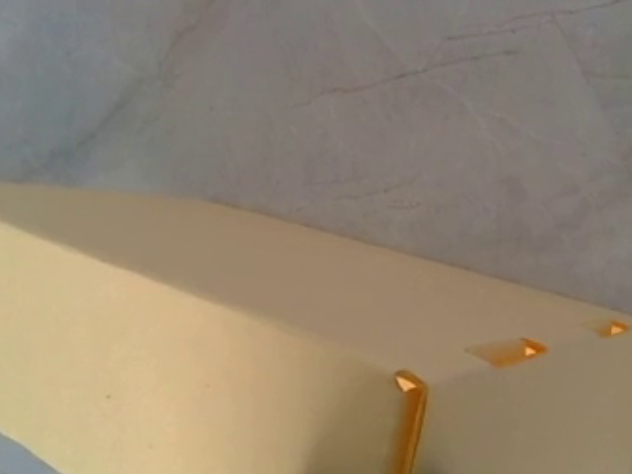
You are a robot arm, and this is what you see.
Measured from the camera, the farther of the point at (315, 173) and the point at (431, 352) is the point at (315, 173).
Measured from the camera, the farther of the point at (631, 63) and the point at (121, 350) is the point at (631, 63).
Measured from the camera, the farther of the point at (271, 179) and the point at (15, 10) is the point at (15, 10).
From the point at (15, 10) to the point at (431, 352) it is 0.305 m.
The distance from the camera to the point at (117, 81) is 0.288 m.
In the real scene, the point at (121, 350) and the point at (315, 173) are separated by 0.116 m, point to point.
